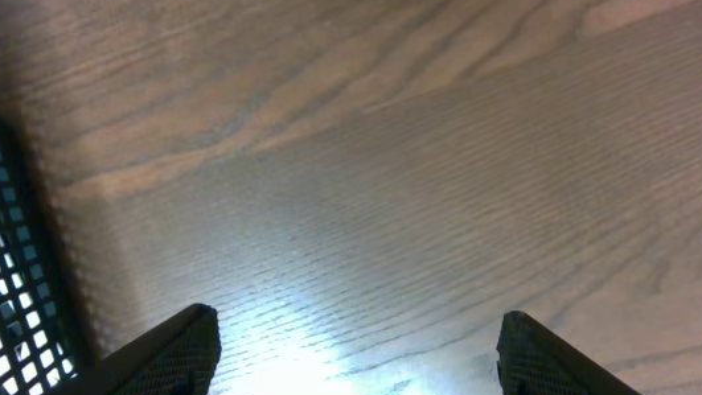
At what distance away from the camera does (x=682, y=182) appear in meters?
0.281

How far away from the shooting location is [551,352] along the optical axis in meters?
0.074

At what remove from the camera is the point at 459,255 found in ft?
0.943

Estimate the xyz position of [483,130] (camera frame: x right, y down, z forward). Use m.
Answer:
(0.086, -0.044, 0.276)

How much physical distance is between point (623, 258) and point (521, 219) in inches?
2.99

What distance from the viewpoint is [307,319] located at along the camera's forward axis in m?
0.293

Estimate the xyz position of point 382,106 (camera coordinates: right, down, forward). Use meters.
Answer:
(0.020, -0.059, 0.274)

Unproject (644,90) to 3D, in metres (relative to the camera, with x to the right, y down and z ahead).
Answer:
(0.191, -0.070, 0.273)

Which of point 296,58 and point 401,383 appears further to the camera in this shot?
point 401,383

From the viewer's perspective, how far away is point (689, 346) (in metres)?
0.296

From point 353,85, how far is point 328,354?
18.2 cm

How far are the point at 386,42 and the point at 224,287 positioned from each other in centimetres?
19.2

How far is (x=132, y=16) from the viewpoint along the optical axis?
26.6 cm

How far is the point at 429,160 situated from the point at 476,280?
0.288ft

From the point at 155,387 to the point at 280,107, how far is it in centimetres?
21.8

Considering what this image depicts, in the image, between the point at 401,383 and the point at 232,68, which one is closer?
the point at 232,68

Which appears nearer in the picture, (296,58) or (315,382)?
(296,58)

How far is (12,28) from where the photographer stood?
0.875 ft

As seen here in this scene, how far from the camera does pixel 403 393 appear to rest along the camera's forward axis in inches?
11.83

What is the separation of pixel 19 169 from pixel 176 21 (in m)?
0.136

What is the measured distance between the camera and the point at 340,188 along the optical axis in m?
0.281
